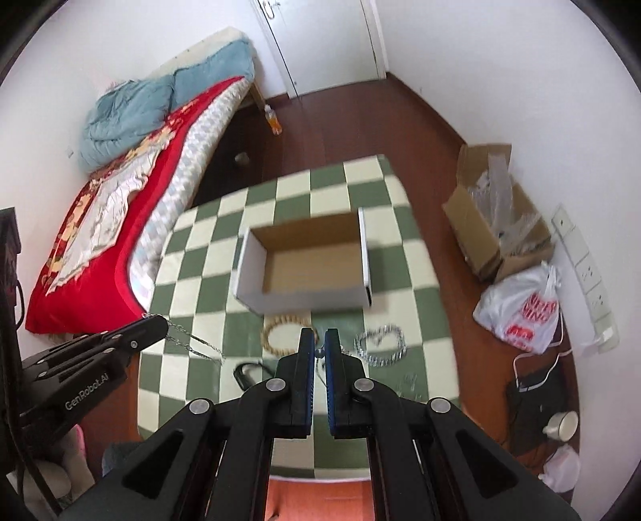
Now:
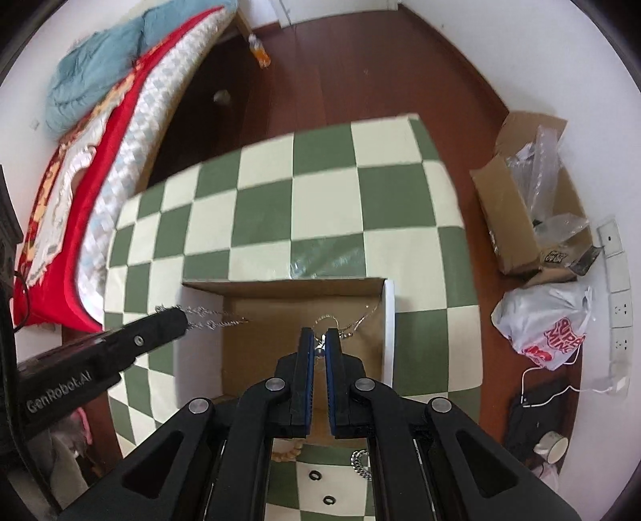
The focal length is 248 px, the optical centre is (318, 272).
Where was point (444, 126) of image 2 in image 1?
[422, 174]
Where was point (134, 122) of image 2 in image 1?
[182, 163]
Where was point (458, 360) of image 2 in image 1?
[415, 270]
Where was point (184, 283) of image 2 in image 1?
[250, 230]
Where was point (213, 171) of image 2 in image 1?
[258, 192]
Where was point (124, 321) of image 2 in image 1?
[176, 287]
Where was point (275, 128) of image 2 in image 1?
hidden
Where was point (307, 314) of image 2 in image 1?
[320, 254]
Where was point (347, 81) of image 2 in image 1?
[345, 146]
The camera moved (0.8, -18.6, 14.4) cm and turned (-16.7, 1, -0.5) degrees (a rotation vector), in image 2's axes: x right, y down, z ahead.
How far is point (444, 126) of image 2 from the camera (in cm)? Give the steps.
In image 1: (422, 174)
Lens distortion: too large to triangulate
Depth ≈ 72.8 cm
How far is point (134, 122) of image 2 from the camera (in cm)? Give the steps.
In image 1: (182, 163)
Lens distortion: too large to triangulate
Depth ≈ 46.6 cm
